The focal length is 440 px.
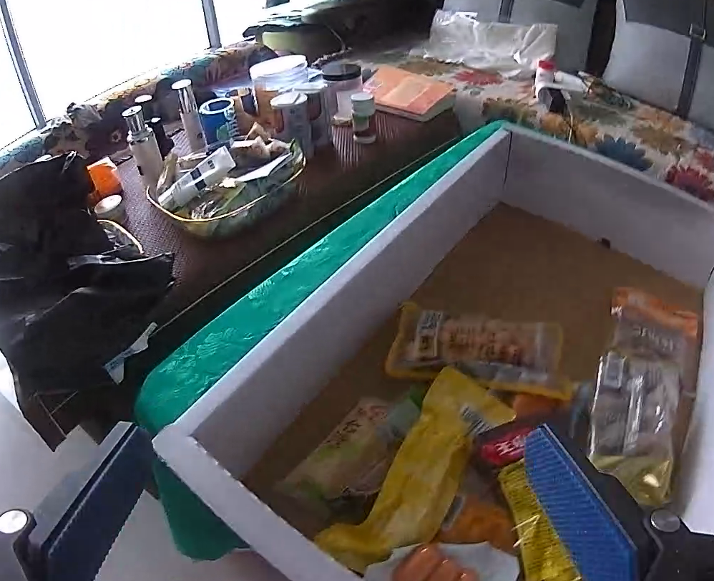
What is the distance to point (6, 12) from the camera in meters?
1.484

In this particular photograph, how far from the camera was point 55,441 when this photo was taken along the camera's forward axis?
0.449 metres

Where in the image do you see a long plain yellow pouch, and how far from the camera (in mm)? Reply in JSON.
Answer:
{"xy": [416, 486], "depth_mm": 274}

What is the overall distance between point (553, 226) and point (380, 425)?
0.335m

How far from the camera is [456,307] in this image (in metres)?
0.413

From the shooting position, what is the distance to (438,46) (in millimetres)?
1316

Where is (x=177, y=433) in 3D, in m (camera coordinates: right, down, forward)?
(-0.099, 0.079, 0.221)

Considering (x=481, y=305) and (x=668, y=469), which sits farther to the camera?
(x=481, y=305)

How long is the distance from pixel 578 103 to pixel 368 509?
3.650ft

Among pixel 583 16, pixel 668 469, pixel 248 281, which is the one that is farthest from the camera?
pixel 583 16

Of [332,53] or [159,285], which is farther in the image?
[332,53]

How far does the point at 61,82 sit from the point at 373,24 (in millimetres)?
1960

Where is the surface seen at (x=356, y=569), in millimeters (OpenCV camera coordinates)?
(2, 173, 237)

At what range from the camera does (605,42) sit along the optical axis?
110.4cm

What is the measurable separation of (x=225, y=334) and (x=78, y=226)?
265 mm

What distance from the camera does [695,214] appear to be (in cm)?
37.2

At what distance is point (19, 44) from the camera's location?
1.639 m

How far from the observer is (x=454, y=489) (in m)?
0.279
